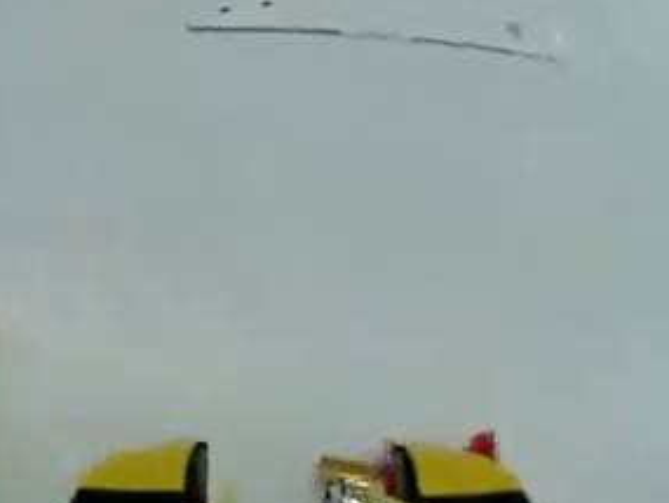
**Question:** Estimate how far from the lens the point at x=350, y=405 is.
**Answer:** The point at x=350, y=405 sits about 7.2 in away.

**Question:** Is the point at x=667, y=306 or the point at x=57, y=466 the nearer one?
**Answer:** The nearer one is the point at x=57, y=466.

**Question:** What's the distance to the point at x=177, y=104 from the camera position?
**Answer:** The camera is 11.6 in from the point at x=177, y=104.

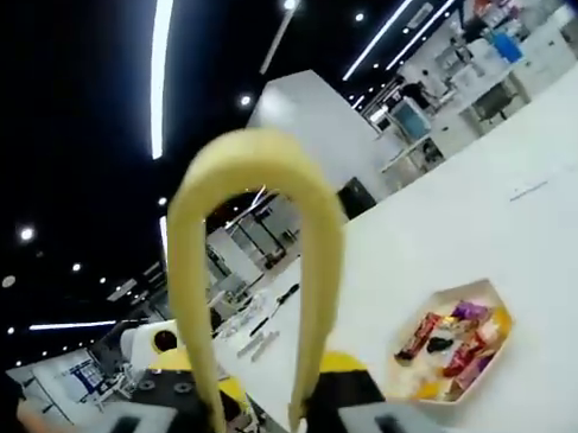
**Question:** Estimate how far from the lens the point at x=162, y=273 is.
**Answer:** The point at x=162, y=273 sits about 207.3 in away.

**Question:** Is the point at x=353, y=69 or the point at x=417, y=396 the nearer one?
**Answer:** The nearer one is the point at x=417, y=396.

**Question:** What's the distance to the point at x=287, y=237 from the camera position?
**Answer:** The camera is 243.6 in from the point at x=287, y=237.

